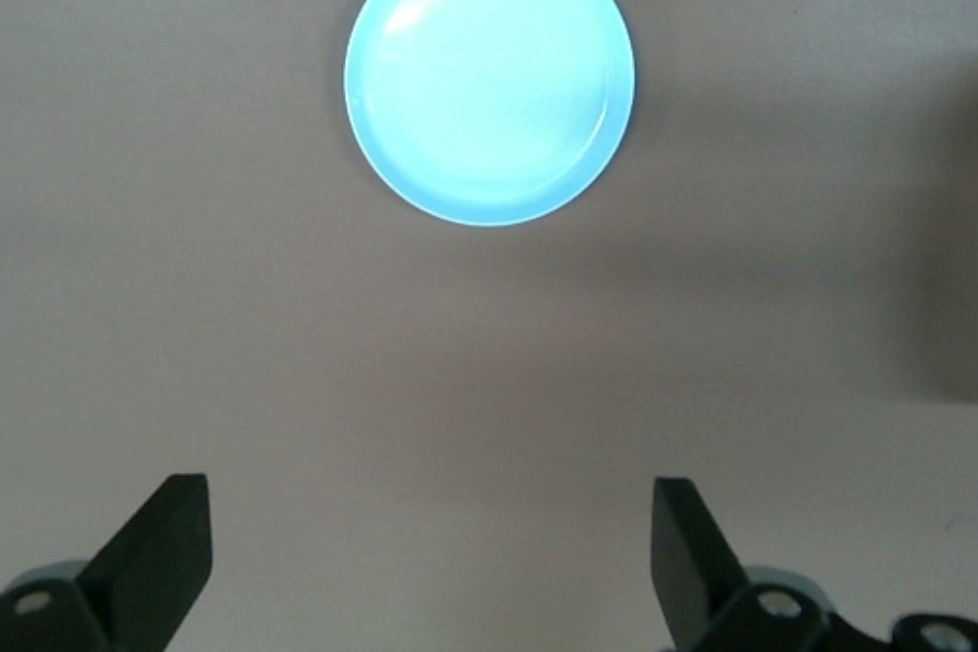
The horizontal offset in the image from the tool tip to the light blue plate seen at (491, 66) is 19 millimetres to the right.
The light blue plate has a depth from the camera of 490 millimetres.
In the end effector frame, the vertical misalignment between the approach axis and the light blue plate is 143 millimetres up.
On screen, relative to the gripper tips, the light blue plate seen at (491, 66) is higher.
